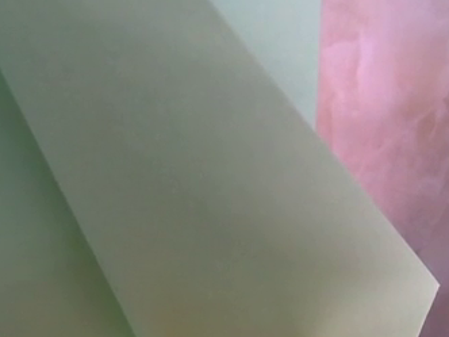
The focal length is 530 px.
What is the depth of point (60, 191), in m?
0.082
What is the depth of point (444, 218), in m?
0.163
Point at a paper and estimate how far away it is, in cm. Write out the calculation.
Position in the image: (254, 268)
Endpoints: (73, 209), (272, 84)
Size in pixels = sqrt((272 - 73)^2 + (209 - 84)^2) = 235 px
Real size ≈ 3.6 cm
Depth = focal length * real size / size in pixels = 530 * 3.6 / 235 = 8.1 cm
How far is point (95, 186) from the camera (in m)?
0.078
